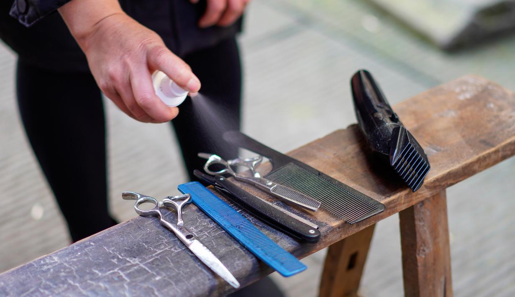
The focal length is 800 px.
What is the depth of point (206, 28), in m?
1.126
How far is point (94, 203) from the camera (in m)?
1.172
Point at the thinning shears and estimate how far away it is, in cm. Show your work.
Location: (259, 180)
Endpoints: (199, 153), (318, 206)
Apparent size = sqrt((318 - 199)**2 + (206 - 153)**2) = 130 px
Physical size ~ 14.3 cm
Distance from the camera = focal length * physical size / apparent size = 800 * 14.3 / 130 = 88.0 cm
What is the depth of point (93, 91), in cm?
111.8
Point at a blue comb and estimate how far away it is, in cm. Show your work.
Location: (242, 230)
Endpoints: (183, 183), (298, 272)
Apparent size = sqrt((298 - 183)**2 + (272 - 183)**2) = 145 px
Physical size ~ 14.8 cm
Distance from the camera = focal length * physical size / apparent size = 800 * 14.8 / 145 = 81.7 cm
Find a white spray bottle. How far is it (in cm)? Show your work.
Location: (167, 89)
Endpoints: (152, 73), (180, 103)
Apparent size = sqrt((180 - 152)**2 + (103 - 73)**2) = 41 px
Physical size ~ 4.5 cm
Distance from the camera = focal length * physical size / apparent size = 800 * 4.5 / 41 = 87.8 cm
